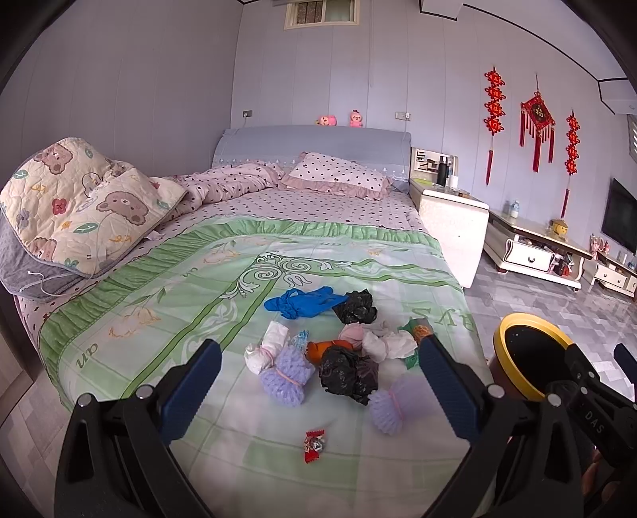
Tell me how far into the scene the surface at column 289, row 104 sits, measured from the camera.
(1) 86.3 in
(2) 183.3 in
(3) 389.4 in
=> 1
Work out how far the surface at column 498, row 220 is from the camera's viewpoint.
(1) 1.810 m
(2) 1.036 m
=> 1
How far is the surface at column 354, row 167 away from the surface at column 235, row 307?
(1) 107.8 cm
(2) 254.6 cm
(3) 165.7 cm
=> 3
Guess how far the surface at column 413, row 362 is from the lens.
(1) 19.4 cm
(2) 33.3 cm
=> 2
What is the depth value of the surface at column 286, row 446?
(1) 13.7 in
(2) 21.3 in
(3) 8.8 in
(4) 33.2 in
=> 3
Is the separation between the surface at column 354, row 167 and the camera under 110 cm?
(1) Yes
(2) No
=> 2
